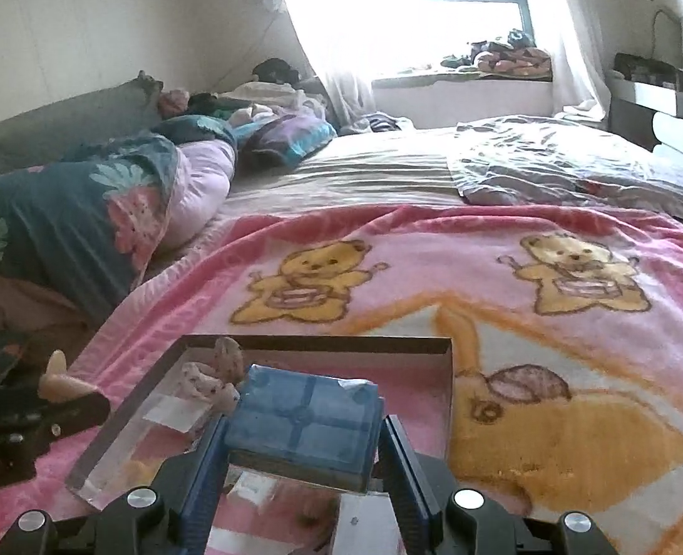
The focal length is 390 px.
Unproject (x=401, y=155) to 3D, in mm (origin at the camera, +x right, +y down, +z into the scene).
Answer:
(188, -377, 1137)

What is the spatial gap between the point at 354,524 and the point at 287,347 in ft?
0.673

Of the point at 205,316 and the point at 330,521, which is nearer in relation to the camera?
the point at 330,521

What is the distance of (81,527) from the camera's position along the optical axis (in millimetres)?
53

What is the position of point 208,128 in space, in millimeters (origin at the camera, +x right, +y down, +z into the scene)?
(-384, -459, 1043)

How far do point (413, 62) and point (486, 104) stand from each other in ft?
2.080

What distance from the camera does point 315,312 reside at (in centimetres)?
46.3

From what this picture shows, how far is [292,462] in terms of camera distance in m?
0.093

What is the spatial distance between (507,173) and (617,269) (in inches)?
15.79

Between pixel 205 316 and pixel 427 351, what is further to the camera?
pixel 205 316

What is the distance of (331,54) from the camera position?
234.0 centimetres

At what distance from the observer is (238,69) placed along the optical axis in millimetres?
2506

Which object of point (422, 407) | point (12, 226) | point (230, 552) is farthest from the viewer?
point (12, 226)

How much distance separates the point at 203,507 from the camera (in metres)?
0.070

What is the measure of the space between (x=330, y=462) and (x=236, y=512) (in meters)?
0.210

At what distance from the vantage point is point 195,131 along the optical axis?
1.008 m

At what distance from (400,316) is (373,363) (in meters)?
0.091

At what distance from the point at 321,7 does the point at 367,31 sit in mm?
414

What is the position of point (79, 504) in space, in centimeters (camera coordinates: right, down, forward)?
(-24.4, 20.6, 25.0)

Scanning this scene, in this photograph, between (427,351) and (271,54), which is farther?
(271,54)

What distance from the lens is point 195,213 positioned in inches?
30.40

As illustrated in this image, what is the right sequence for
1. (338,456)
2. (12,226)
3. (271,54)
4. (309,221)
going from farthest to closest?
(271,54), (309,221), (12,226), (338,456)

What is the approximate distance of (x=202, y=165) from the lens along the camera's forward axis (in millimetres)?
920
